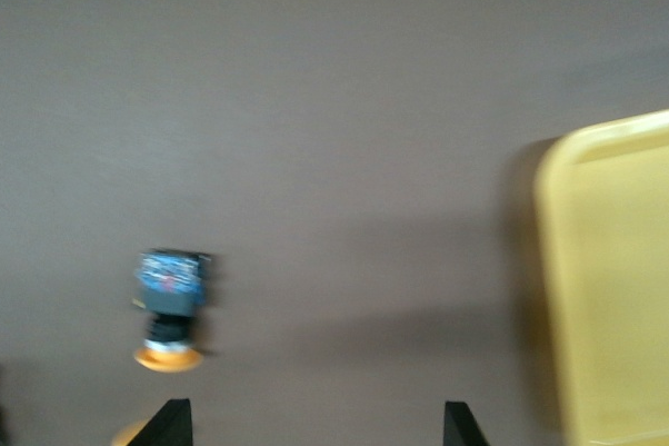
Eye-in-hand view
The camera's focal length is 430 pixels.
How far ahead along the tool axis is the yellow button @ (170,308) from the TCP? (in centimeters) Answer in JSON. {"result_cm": 12.3}
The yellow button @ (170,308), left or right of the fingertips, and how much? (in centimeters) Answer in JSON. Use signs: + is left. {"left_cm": 10.7}
